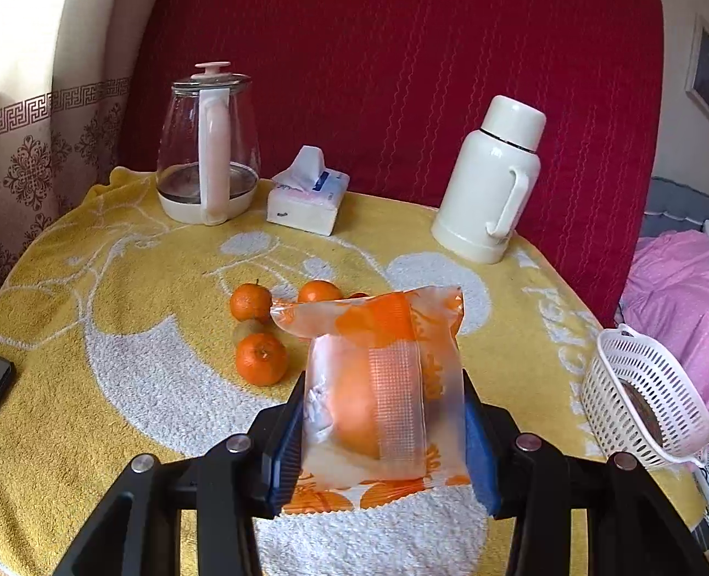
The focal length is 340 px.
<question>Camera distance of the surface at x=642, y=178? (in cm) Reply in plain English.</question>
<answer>The depth of the surface at x=642, y=178 is 84.7 cm.</answer>
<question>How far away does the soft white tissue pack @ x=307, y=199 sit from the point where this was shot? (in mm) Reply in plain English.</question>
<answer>The soft white tissue pack @ x=307, y=199 is at a depth of 422 mm.</answer>
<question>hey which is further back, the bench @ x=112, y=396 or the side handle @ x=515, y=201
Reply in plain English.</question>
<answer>Of the bench @ x=112, y=396 and the side handle @ x=515, y=201, the camera is farther from the side handle.</answer>
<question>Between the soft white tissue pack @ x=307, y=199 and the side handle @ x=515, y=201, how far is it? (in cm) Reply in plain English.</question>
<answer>Measured point to point, the side handle @ x=515, y=201 and the soft white tissue pack @ x=307, y=199 are 26.9 cm apart.</answer>
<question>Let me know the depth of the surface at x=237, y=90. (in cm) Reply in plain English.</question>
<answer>Relative to the camera, the surface at x=237, y=90 sits at a depth of 34.7 cm.</answer>
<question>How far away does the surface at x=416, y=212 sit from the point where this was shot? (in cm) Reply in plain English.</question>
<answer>In camera coordinates, the surface at x=416, y=212 has a depth of 56.0 cm.</answer>
